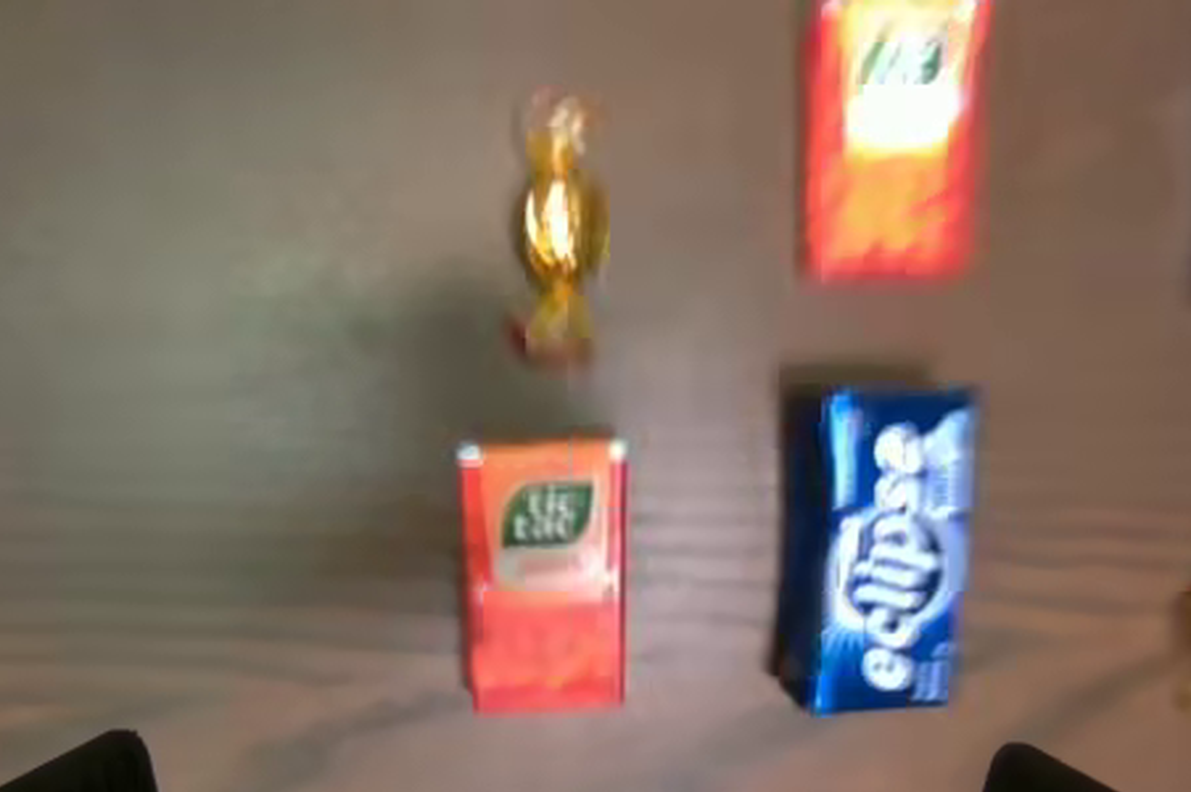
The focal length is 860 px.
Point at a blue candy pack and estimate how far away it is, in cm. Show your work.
Pixel: (875, 439)
Edge pixels: (870, 708), (881, 391)
Span in pixels = √((881 - 870)² + (708 - 391)²) = 317 px
Real span ≈ 7.2 cm
Depth = focal length × real span / span in pixels = 860 × 7.2 / 317 = 19.5 cm
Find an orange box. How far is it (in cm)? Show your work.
Pixel: (547, 487)
Edge pixels: (542, 442), (542, 708)
Span in pixels = 708 - 442 = 266 px
Real span ≈ 6.2 cm
Depth = focal length × real span / span in pixels = 860 × 6.2 / 266 = 20.0 cm
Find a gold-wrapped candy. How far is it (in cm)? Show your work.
Pixel: (563, 212)
Edge pixels: (558, 365), (568, 96)
Span in pixels = √((568 - 558)² + (365 - 96)²) = 269 px
Real span ≈ 6.0 cm
Depth = focal length × real span / span in pixels = 860 × 6.0 / 269 = 19.2 cm
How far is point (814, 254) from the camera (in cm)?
20.2
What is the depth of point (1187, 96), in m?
0.207
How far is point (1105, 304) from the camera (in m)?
0.213
